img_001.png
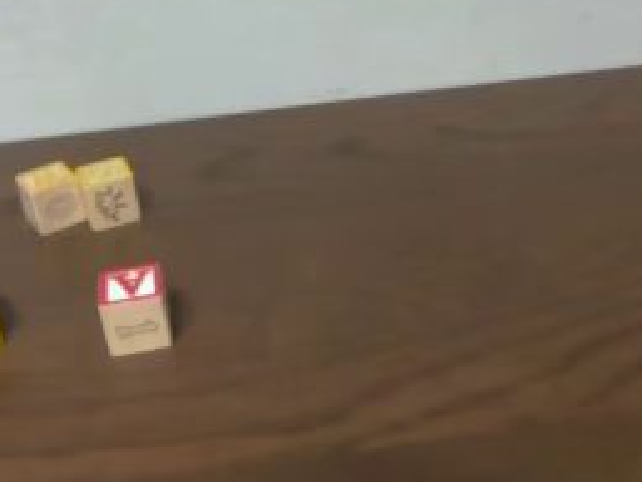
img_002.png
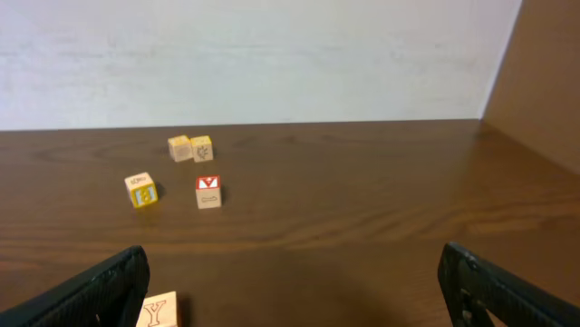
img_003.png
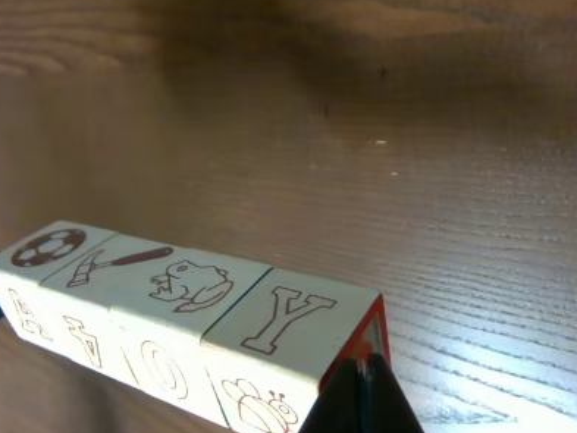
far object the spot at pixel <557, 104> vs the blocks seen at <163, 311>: the spot at pixel <557, 104>
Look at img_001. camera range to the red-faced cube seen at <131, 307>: 37.0cm
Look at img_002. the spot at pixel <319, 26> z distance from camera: 52.5cm
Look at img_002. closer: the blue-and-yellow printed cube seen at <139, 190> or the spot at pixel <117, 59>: the blue-and-yellow printed cube seen at <139, 190>
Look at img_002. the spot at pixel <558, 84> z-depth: 49.7cm
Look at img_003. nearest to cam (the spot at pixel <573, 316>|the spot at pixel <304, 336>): the spot at pixel <304, 336>
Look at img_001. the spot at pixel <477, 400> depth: 34.1cm
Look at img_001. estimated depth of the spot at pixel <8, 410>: 35.6cm
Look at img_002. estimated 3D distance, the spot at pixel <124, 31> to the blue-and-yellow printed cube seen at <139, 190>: 30.2cm
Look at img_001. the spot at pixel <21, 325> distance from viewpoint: 40.8cm
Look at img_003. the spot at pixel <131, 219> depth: 36.9cm
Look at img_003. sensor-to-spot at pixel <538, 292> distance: 19.7cm
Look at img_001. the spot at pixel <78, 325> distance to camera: 40.4cm
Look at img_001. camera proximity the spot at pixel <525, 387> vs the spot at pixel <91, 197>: the spot at pixel <525, 387>
